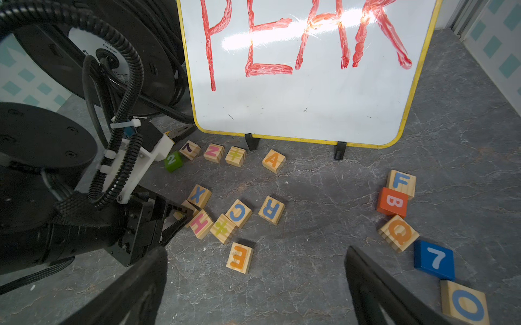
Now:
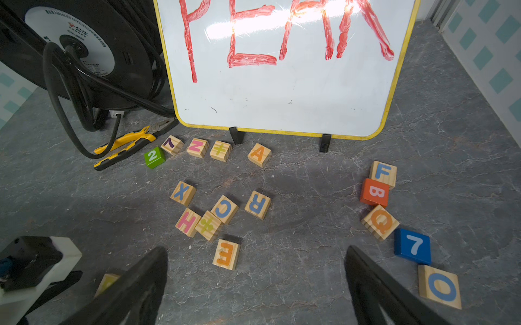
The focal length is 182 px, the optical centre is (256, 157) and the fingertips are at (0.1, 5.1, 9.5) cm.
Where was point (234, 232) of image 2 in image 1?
[247, 236]
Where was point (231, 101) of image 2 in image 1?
[248, 108]
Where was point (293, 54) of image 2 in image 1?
[309, 64]
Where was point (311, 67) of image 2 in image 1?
[326, 76]
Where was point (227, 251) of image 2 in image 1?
[240, 255]
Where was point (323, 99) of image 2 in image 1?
[338, 107]
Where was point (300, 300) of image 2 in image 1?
[313, 309]
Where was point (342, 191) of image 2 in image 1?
[358, 200]
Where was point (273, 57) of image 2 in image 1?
[289, 66]
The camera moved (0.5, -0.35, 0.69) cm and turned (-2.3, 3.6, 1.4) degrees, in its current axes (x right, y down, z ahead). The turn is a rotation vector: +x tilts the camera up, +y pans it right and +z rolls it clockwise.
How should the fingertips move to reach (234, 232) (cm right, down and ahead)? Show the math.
Match in image 1: (247, 236)
Lens distortion: small
With the camera's turn undone = (247, 236) rotated by (2.3, -3.6, -1.4) degrees = (238, 228)
Disparity in x = 238 - 234 = 4 px, too small to triangulate
Estimated depth ≈ 27.0 cm
Right of the camera ≈ -3.3 cm
Down from the camera ≈ 10.4 cm
From the fingertips = (right, down, depth) - fingertips = (-3.3, 10.4, 27.0) - (0.1, 5.1, 9.5) = (-3.4, 5.3, 17.5) cm
Is that point where the fingertips would close? no
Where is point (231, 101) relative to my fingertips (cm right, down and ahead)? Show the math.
Match in image 1: (248, 108)
Lens distortion: small
With the camera's turn undone = (248, 108) rotated by (2.3, -3.6, -1.4) degrees = (235, 100)
Disparity in x = 235 - 231 = 4 px, too small to triangulate
Estimated depth ≈ 31.6 cm
Right of the camera ≈ -4.2 cm
Down from the camera ≈ -9.1 cm
From the fingertips = (right, down, depth) - fingertips = (-4.2, -9.1, 31.6) - (0.1, 5.1, 9.5) = (-4.3, -14.2, 22.1) cm
Is that point where the fingertips would close? no
